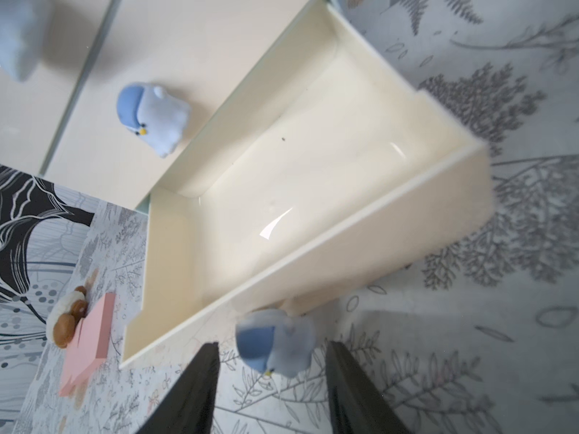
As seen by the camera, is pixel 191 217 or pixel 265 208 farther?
pixel 191 217

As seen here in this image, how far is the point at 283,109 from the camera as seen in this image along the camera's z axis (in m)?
0.17

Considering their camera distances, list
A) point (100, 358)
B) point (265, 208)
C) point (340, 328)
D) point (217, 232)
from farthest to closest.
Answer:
point (100, 358), point (217, 232), point (265, 208), point (340, 328)

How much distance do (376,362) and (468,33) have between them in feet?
0.46

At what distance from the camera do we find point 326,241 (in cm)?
6.8

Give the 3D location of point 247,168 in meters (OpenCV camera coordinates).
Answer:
(-0.032, -0.034, 0.182)

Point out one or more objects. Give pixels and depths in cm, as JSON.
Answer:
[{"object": "small brown-and-cream toy", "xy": [65, 317], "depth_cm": 34.4}, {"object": "knob", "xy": [276, 341], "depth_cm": 8.8}, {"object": "bottom drawer", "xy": [285, 176], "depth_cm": 15.5}]

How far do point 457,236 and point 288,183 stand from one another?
90mm

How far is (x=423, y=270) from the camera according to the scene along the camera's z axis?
97mm

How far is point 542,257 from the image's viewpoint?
0.259ft

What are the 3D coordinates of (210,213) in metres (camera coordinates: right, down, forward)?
(-0.066, -0.002, 0.198)

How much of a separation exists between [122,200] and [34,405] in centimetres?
51.8

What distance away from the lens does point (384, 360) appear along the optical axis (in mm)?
95

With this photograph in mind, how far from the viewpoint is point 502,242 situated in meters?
0.09

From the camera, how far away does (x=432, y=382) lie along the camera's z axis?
8.5 cm

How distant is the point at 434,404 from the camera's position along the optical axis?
8.3 centimetres

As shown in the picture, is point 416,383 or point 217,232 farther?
point 217,232

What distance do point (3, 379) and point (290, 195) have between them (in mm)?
778
